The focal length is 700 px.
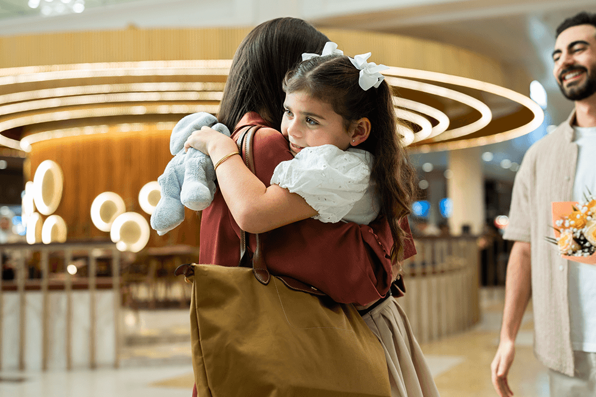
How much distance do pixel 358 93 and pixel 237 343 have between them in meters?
0.49

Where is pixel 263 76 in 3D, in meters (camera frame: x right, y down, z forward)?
(-0.07, -0.24, 1.35)

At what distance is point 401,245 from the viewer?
1330 mm

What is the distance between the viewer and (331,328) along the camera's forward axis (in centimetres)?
115

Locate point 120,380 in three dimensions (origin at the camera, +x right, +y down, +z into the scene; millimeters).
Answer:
(-1439, 1476, 5809)

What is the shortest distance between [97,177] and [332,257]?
12.6 metres

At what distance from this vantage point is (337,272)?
46.4 inches

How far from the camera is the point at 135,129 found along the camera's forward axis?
514 inches

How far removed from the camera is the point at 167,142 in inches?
516

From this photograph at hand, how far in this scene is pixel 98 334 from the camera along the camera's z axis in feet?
21.4

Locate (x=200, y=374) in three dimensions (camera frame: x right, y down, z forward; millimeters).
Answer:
(-150, 272, 1099)

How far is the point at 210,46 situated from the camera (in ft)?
25.8

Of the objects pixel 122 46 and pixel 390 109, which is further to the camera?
pixel 122 46

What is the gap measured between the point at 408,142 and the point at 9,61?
7.30 metres

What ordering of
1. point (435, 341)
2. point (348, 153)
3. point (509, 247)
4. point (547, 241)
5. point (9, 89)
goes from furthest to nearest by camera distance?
point (509, 247), point (9, 89), point (435, 341), point (547, 241), point (348, 153)

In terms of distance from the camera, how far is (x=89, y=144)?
43.7ft

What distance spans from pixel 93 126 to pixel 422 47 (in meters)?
7.20

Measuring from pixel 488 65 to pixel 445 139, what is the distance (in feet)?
16.6

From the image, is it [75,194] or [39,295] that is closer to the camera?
[39,295]

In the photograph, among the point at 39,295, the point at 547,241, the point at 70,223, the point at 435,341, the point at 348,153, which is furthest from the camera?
the point at 70,223

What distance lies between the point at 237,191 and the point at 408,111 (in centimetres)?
925

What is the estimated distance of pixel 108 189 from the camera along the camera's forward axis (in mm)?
13095
